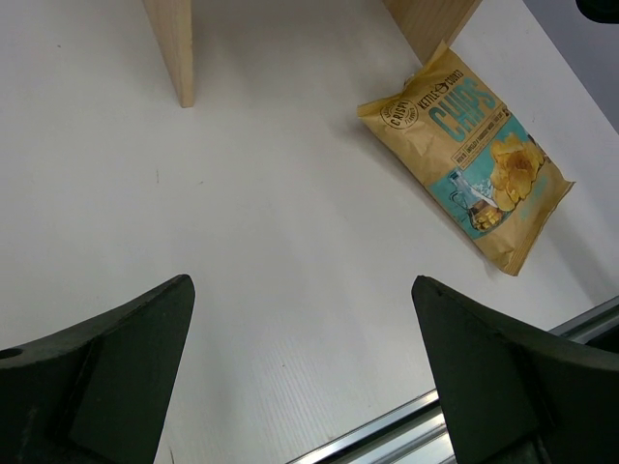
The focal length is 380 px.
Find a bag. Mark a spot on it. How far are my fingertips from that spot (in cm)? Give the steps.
Where the fingertips would meet: pixel (306, 284), depth ≈ 14.9 cm
Bag: pixel (448, 128), depth ≈ 45.0 cm
Forward = object depth - fingertip depth = 45.0 - 14.9 = 30.1 cm
Right of the fingertips ≈ 16.7 cm
Down from the fingertips ≈ -14.8 cm
Straight-line distance = √(forward² + right² + down²) = √(30.1² + 16.7² + (-14.8)²) = 37.5 cm
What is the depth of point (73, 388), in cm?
7.2
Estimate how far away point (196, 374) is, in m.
0.35
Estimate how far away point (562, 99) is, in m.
0.66
